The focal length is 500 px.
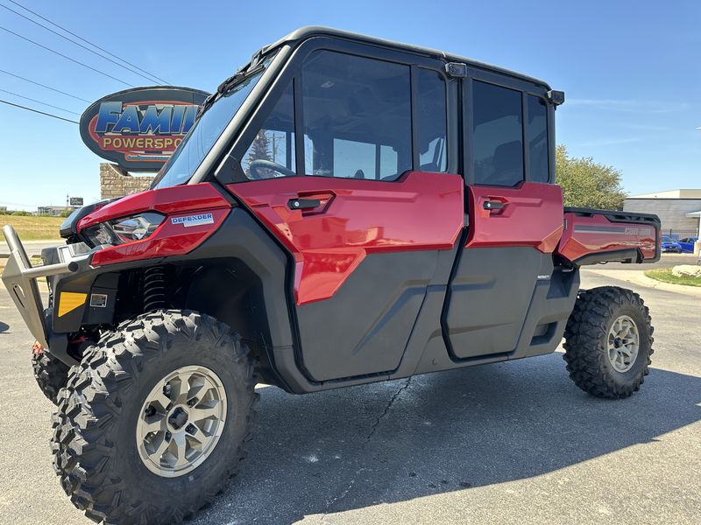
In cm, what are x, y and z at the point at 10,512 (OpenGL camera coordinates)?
(-163, -120, -238)

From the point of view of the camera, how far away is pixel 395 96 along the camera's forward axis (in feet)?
10.0

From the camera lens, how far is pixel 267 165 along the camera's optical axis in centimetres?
262

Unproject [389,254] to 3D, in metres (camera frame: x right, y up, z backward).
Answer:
(0.23, 0.05, -2.88)

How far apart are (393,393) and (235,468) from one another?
6.74 feet

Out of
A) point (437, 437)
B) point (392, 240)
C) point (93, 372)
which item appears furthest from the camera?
point (437, 437)

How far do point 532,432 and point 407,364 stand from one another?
1.16 metres

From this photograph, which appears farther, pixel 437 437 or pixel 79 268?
pixel 437 437

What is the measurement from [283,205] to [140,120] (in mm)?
16016

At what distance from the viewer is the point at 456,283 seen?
3203 millimetres

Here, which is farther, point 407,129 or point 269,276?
point 407,129

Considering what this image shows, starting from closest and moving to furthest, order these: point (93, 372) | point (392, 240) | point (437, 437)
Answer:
point (93, 372), point (392, 240), point (437, 437)

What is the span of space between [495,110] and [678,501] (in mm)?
2610

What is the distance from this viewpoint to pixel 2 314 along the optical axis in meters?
7.74

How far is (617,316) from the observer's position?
14.2 ft

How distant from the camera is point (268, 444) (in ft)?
10.5

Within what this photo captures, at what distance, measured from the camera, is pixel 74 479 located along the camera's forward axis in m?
2.10

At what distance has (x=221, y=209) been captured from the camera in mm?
2438

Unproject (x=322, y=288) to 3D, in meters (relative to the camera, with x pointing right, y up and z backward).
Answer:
(-0.15, -0.14, -2.69)

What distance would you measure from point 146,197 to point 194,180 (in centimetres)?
27

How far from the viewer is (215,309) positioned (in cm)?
296

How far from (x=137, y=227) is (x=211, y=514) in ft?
4.65

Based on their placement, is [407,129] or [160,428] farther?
[407,129]
